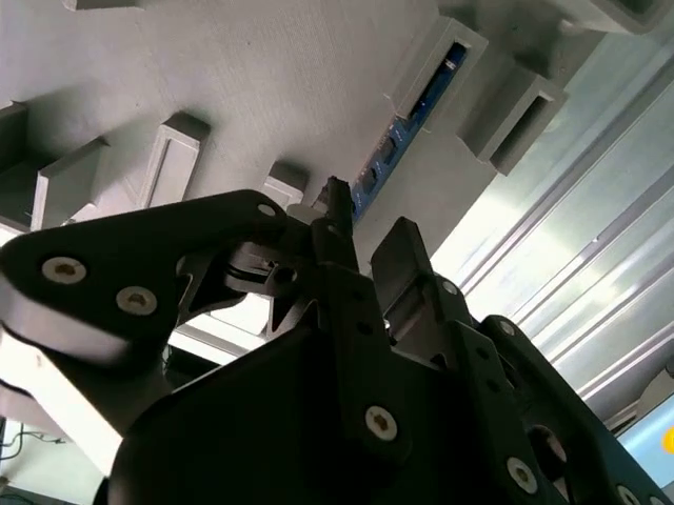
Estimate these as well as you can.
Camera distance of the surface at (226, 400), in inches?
Its depth is about 2.6 inches.
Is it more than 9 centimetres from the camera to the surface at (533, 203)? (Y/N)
Y
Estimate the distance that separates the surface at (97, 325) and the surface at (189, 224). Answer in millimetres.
~35 millimetres
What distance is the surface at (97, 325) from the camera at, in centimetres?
It's roughly 6.4 centimetres from the lens.
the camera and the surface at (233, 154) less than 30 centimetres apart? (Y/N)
Y
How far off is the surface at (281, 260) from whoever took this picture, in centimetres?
It's about 10.8 centimetres away.
